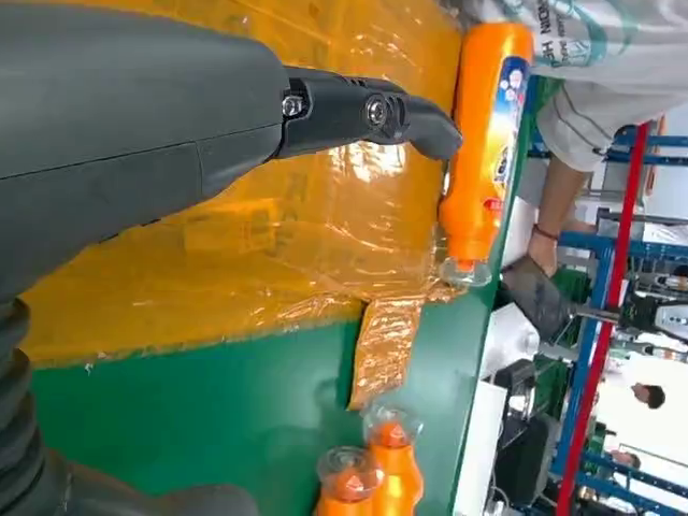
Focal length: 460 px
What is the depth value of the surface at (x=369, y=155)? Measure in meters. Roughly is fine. 0.40 m
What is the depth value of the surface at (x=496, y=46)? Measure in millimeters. 483 mm
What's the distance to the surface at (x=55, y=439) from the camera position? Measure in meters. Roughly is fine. 0.22 m
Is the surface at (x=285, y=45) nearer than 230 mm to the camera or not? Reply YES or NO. NO
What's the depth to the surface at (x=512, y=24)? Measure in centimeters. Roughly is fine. 48 cm
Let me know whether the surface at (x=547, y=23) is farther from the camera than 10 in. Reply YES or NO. YES
